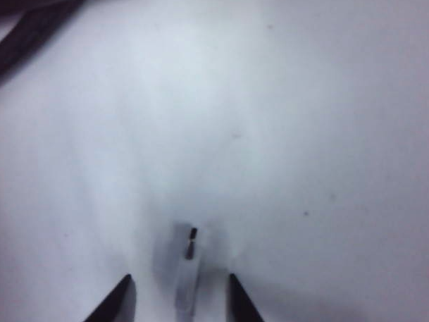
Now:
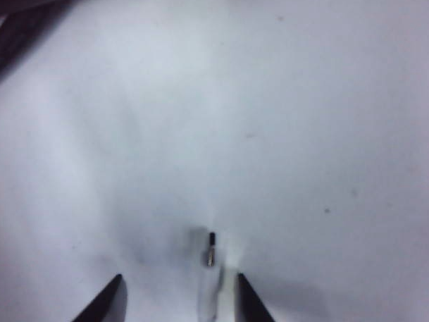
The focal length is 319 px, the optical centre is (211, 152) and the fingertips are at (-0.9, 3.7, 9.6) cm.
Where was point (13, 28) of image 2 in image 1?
[28, 26]
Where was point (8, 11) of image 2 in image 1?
[25, 8]
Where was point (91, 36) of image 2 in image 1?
[96, 37]
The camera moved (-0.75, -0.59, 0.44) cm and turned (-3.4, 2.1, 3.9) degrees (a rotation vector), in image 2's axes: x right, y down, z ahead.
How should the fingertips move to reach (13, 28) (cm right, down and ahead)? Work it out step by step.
In image 1: (28, 26)
Lens distortion: small
With the camera's turn undone = (28, 26) rotated by (3.4, -2.1, -3.9) degrees = (-2, 14)
Shift in x = -2 - 13 = -15 px
Pixels from centre = -2 - 211 = -213 px
Depth = (focal length · move right - pixels from centre · move ahead) / shift = (319 · (-0.75) - (-213) · 0.44) / (-15) = (-239.25 - (-93.72)) / (-15) = -145.53 / (-15) = 9.7 cm
Right of the camera = (x - centre x) · depth / focal length = (13 - 211) · 9.7 / 319 = -6.0 cm
Down from the camera = (y - centre y) · depth / focal length = (28 - 152) · 9.7 / 319 = -3.8 cm
From the fingertips = (right, down, depth) - fingertips = (-6.0, -3.8, 9.7) - (-0.9, 3.7, 9.6) = (-5.1, -7.5, 0.1) cm
Would closing now pinch that exact spot? no
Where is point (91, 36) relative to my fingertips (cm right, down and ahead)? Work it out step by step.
In image 1: (96, 37)
Lens distortion: small
With the camera's turn undone = (96, 37) rotated by (3.4, -2.1, -3.9) degrees = (71, 22)
Shift in x = 71 - 91 = -20 px
Pixels from centre = 71 - 211 = -140 px
Depth = (focal length · move right - pixels from centre · move ahead) / shift = (319 · (-0.75) - (-140) · 0.44) / (-20) = (-239.25 - (-61.6)) / (-20) = -177.65 / (-20) = 8.9 cm
Right of the camera = (x - centre x) · depth / focal length = (91 - 211) · 8.9 / 319 = -3.3 cm
Down from the camera = (y - centre y) · depth / focal length = (36 - 152) · 8.9 / 319 = -3.2 cm
From the fingertips = (right, down, depth) - fingertips = (-3.3, -3.2, 8.9) - (-0.9, 3.7, 9.6) = (-2.4, -6.9, -0.7) cm
Would closing now pinch that exact spot? no
